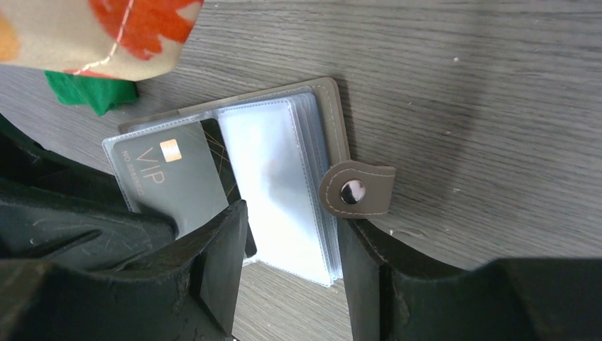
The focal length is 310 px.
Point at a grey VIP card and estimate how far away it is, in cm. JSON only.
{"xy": [162, 160], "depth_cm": 16.4}
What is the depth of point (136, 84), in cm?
20.8
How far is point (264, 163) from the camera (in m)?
0.153
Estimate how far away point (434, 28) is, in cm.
10.5
